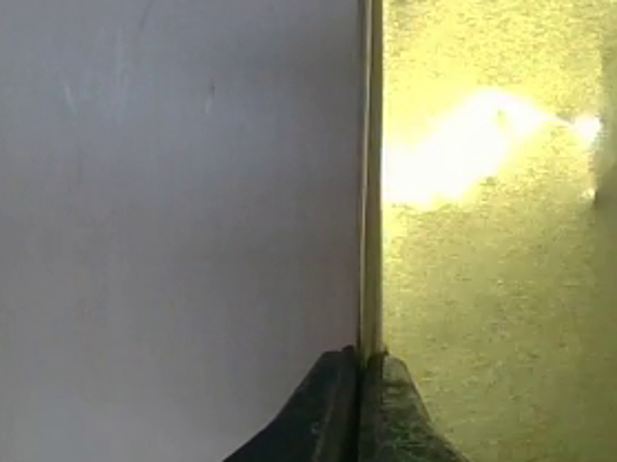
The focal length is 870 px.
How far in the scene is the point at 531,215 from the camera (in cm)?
14.9

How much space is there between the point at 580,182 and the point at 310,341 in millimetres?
116

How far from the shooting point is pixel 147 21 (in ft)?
0.776

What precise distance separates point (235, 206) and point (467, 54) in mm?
113

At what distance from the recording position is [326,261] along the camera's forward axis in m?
0.244

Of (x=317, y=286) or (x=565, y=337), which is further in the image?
(x=317, y=286)

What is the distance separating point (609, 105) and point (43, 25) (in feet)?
0.507

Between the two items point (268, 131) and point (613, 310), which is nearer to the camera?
point (613, 310)

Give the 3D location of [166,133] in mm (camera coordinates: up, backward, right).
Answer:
(26, -240, -38)

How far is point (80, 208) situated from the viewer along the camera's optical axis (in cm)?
24.3

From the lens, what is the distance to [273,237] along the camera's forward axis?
24.3 centimetres

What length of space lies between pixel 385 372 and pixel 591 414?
0.187ft

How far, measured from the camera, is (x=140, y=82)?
23.9 cm

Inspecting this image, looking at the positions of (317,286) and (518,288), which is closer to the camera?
(518,288)

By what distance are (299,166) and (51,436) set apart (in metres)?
0.105

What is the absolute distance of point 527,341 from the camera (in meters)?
0.155

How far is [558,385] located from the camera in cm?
15.9

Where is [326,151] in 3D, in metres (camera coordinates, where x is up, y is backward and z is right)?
(0.022, -0.240, 0.005)

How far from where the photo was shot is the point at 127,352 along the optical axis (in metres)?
0.248

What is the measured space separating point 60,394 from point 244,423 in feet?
0.171

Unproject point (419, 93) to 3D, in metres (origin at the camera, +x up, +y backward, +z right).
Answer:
(0.022, -0.142, 0.018)
